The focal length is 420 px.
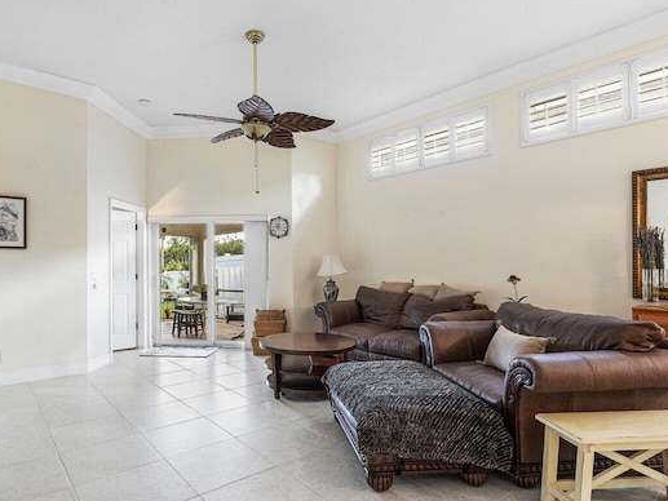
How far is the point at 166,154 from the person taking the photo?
6.06 metres

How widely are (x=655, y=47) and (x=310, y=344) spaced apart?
391 cm

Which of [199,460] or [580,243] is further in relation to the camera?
[580,243]

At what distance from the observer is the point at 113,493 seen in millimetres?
2191

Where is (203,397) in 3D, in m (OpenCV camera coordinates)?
(-1.24, 1.39, 3.84)

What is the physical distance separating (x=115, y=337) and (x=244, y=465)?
4.01m

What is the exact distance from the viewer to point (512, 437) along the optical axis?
2410 mm

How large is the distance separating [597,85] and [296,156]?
3.63 meters

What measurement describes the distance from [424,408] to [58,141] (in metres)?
4.63

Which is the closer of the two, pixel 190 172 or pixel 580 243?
pixel 580 243

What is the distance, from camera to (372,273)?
6083 millimetres

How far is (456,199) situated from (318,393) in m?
2.84

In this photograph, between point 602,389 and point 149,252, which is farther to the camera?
point 149,252

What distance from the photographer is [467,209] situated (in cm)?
501

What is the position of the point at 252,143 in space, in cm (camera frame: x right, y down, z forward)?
(-121, -156, 606)

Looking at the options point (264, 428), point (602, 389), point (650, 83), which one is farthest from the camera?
point (650, 83)

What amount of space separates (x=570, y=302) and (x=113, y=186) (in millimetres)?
5375

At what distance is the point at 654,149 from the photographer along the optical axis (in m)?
3.73

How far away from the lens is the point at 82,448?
2.72m

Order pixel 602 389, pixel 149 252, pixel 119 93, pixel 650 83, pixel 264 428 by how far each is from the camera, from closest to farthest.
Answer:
1. pixel 602 389
2. pixel 264 428
3. pixel 650 83
4. pixel 119 93
5. pixel 149 252

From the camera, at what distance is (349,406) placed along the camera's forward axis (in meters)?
2.61

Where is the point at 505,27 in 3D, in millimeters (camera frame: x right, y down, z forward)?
(1459, -1908, 3737)

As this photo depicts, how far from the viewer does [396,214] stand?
19.0 feet
